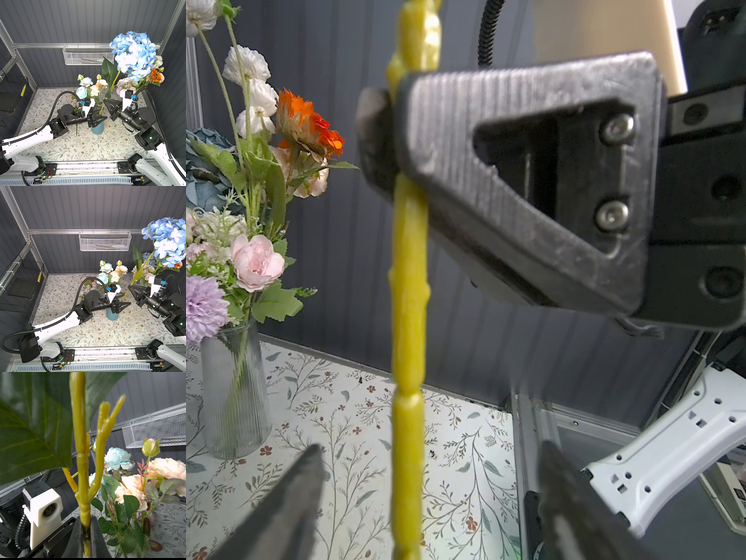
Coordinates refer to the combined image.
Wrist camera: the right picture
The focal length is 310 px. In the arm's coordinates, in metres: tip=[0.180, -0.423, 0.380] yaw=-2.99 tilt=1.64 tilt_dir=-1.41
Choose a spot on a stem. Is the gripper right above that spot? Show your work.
Stem: at (406, 290)
Going straight down, the gripper lands at: (426, 461)
Error right in the picture ≈ -0.012 m
Error up in the picture ≈ -0.014 m, after correcting for the viewing angle (in raw pixels, the point is above the landing spot)
Picture right, in the arm's axes = (cos(yaw), sin(yaw)) = (cos(-2.99), sin(-2.99)) = (-0.989, -0.151)
Picture up, in the arm's axes = (-sin(yaw), cos(yaw)) = (0.151, -0.989)
Move = error right × picture right + error up × picture up = -0.012 × (-0.989, -0.151) + (-0.014) × (0.151, -0.989) = (0.010, 0.016) m
New position = tip + move = (0.180, -0.423) + (0.010, 0.016) = (0.190, -0.407) m
Distance to move = √(0.010² + 0.016²) = 0.019 m
Lined up (within 0.02 m)? 0.019 < 0.02, so yes
